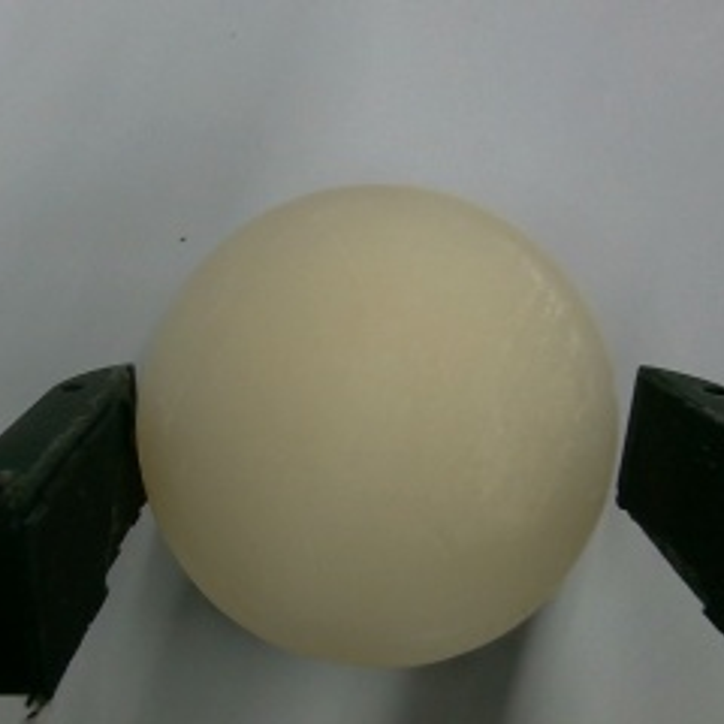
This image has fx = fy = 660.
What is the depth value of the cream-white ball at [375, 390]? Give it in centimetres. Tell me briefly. 7.6 cm.
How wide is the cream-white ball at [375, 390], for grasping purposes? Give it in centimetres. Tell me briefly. Somewhere near 5.8 cm.
